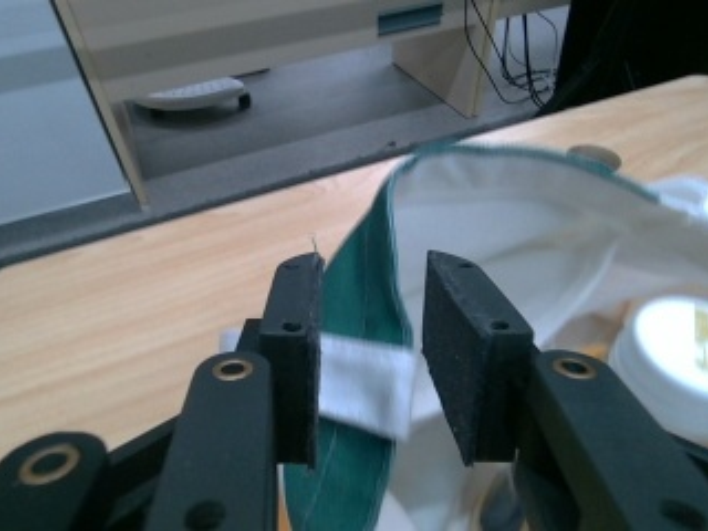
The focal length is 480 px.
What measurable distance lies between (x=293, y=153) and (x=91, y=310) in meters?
1.327

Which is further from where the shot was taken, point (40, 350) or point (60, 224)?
point (60, 224)

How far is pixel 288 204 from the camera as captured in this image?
17.03 inches

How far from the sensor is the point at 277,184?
4.865ft

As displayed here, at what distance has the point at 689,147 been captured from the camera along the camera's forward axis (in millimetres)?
487

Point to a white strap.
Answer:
(363, 388)

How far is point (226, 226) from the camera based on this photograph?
411mm

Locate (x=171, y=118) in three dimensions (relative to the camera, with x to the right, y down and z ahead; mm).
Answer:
(-703, -565, 1799)

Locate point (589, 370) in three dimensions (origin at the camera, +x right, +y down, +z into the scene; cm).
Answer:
(3.3, 1.5, 6.9)

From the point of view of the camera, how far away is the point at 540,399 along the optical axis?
67 millimetres

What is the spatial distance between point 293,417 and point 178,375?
25.2cm

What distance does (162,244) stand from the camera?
0.393m

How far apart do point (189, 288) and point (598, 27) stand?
1.422 m

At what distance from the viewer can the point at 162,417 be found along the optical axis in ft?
0.925

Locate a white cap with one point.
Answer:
(702, 357)

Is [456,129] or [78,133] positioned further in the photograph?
[456,129]

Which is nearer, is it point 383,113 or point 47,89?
point 47,89

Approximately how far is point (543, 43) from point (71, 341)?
190.3 centimetres

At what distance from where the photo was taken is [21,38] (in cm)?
102.4
